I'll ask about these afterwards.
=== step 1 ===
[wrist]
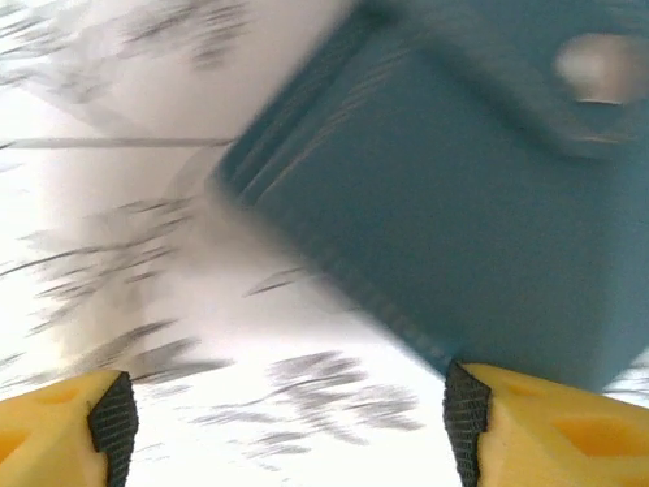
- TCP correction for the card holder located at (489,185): right by 3.7 centimetres / up by 3.4 centimetres
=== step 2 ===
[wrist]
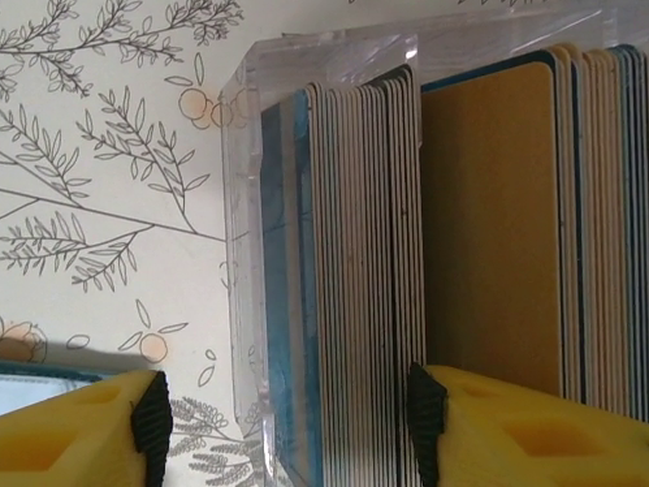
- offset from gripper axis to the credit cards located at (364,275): right by 1.4 centimetres / up by 2.0 centimetres
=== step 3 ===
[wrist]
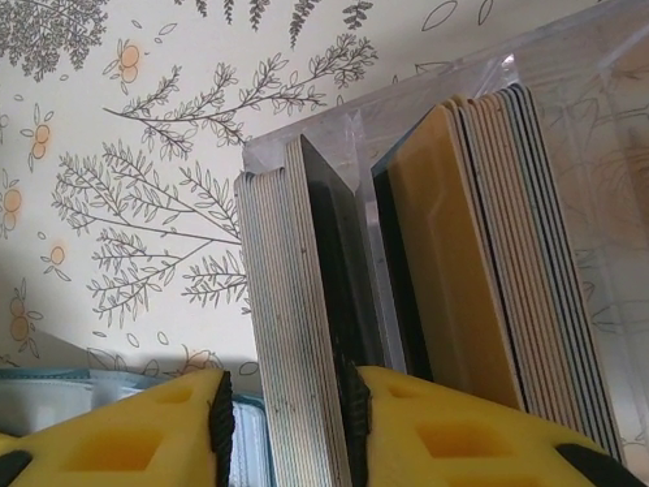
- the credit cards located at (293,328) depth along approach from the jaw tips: 1.1 centimetres
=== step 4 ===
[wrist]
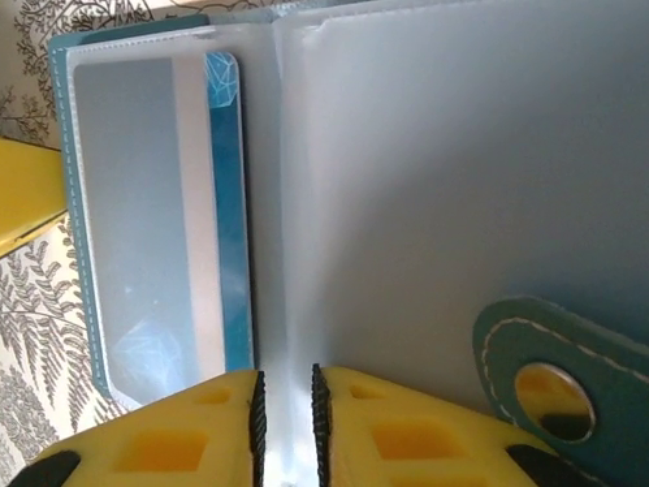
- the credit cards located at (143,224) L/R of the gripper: left
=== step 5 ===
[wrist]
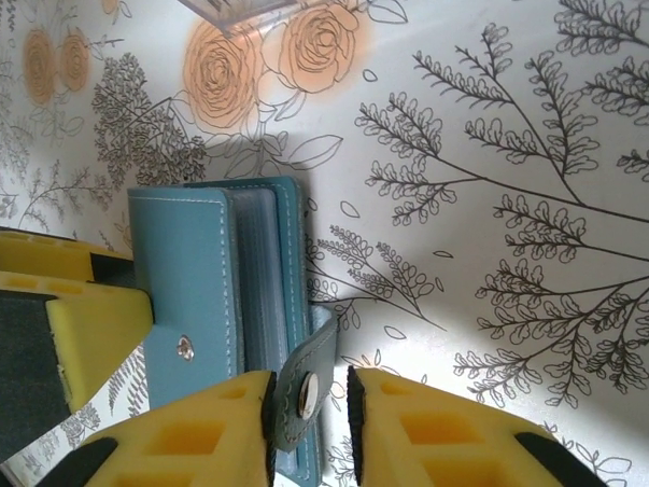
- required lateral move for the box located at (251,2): left
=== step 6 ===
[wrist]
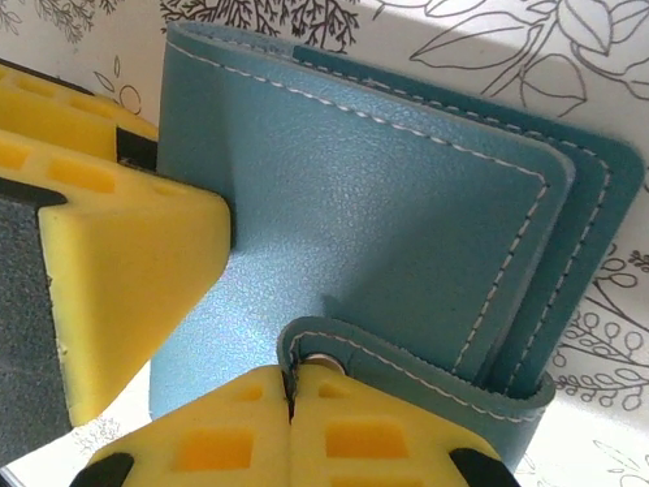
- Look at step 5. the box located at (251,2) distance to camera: 13.3 centimetres
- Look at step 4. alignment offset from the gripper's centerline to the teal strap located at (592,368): right by 3.4 centimetres / up by 2.9 centimetres
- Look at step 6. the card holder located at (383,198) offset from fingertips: right by 1.4 centimetres / up by 3.9 centimetres / forward by 0.0 centimetres
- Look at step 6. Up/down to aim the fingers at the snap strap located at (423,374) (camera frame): up
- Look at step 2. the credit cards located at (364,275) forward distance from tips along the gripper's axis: 0.8 centimetres
